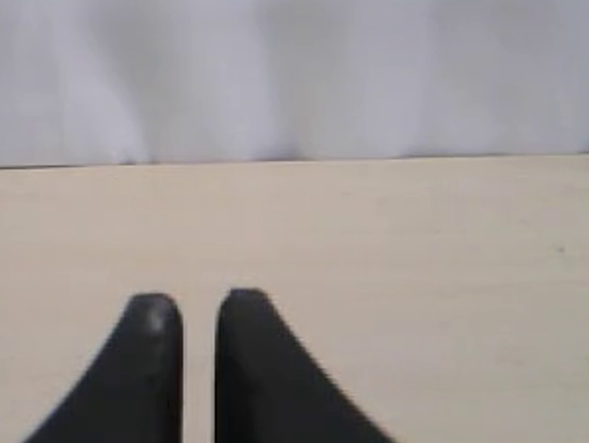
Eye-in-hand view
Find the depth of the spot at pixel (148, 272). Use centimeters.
about 58.1 centimeters

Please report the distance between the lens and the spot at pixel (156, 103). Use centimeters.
about 69.7 centimeters

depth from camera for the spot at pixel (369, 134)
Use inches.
about 28.4 inches

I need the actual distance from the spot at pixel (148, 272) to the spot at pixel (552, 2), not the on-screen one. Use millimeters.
about 330 millimeters

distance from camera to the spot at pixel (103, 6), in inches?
about 25.8 inches

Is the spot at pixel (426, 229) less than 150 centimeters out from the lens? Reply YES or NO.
YES

